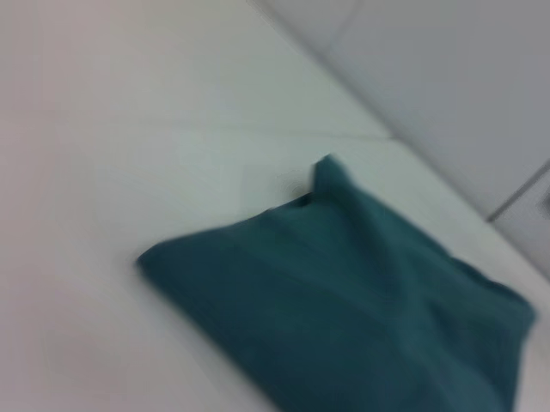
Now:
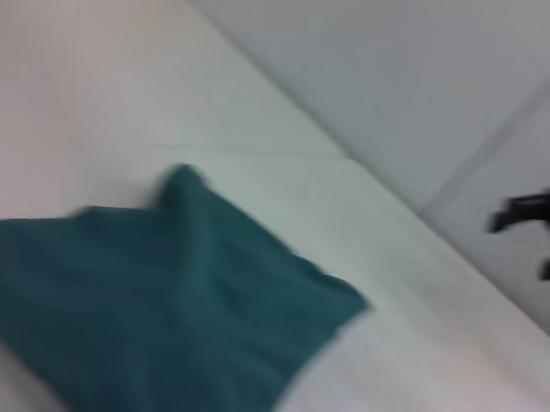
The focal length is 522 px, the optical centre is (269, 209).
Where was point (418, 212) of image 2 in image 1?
[487, 214]
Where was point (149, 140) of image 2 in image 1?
[142, 112]
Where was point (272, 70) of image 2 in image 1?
[315, 28]
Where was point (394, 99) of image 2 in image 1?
[467, 71]
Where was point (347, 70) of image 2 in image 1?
[409, 31]
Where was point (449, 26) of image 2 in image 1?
out of view
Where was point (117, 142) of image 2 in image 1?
[91, 113]
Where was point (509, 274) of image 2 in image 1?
out of view
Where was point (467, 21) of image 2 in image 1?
out of view
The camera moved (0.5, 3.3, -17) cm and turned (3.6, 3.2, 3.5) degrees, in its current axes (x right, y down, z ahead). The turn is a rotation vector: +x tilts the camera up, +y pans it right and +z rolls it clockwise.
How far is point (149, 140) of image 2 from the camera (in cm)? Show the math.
In image 1: (142, 112)
Lens distortion: small
Without the rotation = (142, 112) rotated by (-3.6, -3.2, -3.5) degrees = (107, 153)
Shift in x = 107 - 149 = -42 px
Pixels from centre = 107 - 269 = -162 px
Depth = (focal length · move right - pixels from centre · move ahead) / shift = (522 · 0.5 - (-162) · (-17)) / (-42) = (261 - 2754) / (-42) = -2493 / (-42) = 59.4 cm
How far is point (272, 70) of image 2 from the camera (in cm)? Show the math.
In image 1: (315, 28)
Lens distortion: small
Without the rotation = (315, 28) rotated by (-3.6, -3.2, -3.5) degrees = (275, 63)
Shift in y = 63 - 70 = -7 px, too small to triangulate
Depth ≈ 112.8 cm
